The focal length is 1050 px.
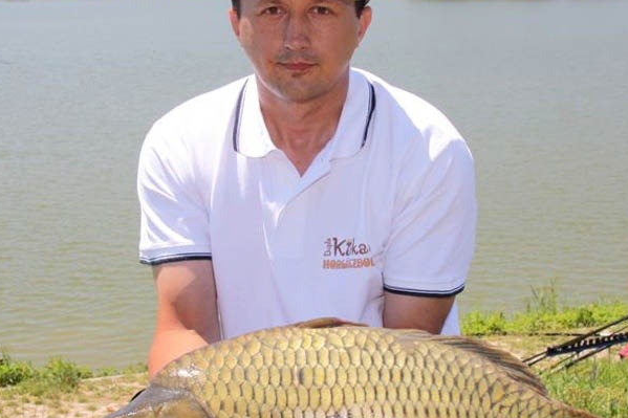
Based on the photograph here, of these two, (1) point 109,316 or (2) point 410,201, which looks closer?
(2) point 410,201

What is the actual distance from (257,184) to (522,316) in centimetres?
579

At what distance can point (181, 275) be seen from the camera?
253 cm

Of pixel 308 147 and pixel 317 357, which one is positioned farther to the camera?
pixel 308 147

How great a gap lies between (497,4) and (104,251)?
175 ft

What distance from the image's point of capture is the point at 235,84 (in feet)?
8.92

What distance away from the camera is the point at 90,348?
8.14 meters

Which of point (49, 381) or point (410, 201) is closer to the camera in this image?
point (410, 201)

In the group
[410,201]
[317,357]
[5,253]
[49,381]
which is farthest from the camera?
[5,253]

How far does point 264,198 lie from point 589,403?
83.5 inches

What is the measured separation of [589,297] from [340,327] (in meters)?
7.49

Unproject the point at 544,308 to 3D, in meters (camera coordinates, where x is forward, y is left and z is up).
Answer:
(8.36, -1.85, -0.80)

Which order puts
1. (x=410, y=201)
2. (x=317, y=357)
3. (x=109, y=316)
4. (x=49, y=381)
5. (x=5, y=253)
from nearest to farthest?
(x=317, y=357), (x=410, y=201), (x=49, y=381), (x=109, y=316), (x=5, y=253)

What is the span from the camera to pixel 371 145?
2558 millimetres

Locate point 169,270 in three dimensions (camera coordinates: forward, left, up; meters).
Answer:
(2.54, 0.35, -0.15)

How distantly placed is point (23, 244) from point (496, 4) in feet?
174

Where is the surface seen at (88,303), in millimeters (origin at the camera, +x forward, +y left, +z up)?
(9068, 1953, -818)

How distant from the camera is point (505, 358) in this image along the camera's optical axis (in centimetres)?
213

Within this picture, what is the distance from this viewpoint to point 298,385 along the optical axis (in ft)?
6.42

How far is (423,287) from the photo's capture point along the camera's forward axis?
2487mm

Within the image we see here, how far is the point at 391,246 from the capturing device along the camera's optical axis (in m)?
2.53

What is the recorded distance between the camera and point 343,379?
6.44 ft

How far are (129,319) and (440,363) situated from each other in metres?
6.97
